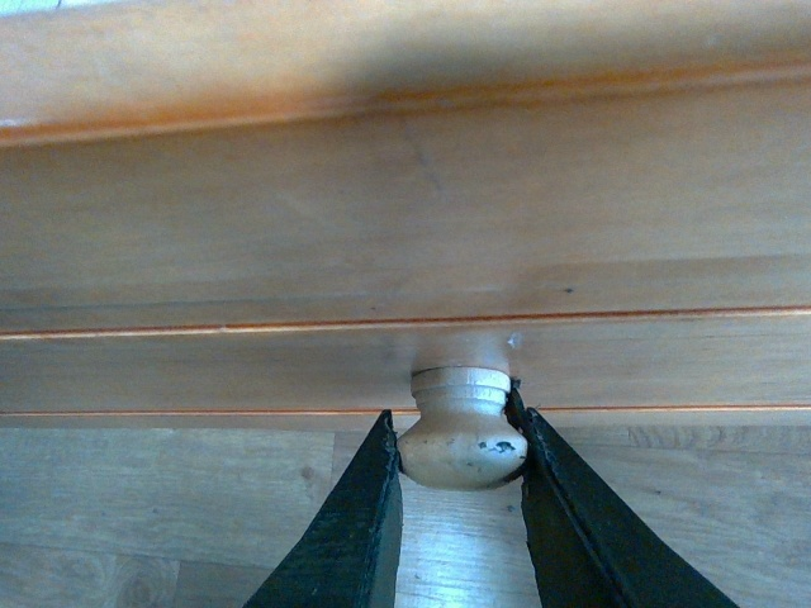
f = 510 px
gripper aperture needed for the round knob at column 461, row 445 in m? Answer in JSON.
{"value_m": 0.02}
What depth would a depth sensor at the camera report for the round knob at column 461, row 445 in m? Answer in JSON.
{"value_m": 0.08}
